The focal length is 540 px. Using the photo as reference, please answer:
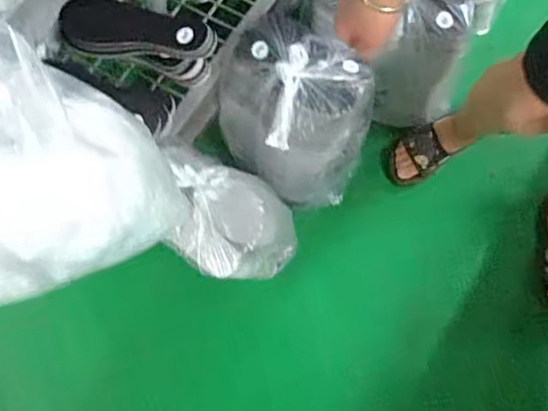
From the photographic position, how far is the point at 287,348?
1467 millimetres

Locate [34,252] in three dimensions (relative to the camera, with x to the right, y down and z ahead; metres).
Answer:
(-0.201, 0.040, 0.501)

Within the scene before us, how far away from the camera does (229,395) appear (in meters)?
1.375

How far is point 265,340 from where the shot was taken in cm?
146.3

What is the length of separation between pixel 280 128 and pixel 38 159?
39.8 centimetres

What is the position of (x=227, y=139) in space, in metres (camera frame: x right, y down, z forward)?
(-0.081, -0.123, 1.040)

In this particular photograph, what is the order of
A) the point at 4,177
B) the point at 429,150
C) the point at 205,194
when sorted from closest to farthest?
the point at 4,177
the point at 205,194
the point at 429,150

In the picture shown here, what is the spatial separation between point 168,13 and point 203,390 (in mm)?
882

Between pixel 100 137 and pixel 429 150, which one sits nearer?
pixel 100 137

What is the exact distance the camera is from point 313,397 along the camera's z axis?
1.391 meters

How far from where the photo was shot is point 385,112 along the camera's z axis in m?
1.035

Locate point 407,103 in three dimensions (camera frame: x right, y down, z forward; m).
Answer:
(0.260, -0.198, 1.027)

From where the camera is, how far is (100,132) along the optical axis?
551mm

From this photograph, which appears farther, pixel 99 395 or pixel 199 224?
pixel 99 395

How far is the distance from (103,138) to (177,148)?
1.056 feet

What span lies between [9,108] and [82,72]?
20.81 inches

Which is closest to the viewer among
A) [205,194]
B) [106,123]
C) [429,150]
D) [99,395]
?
[106,123]

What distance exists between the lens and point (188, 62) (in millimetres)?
877

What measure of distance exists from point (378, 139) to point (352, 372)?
68.2 centimetres

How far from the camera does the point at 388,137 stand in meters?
1.051

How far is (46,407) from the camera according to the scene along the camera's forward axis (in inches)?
48.75

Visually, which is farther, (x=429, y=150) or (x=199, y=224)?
(x=429, y=150)

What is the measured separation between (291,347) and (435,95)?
79.0cm
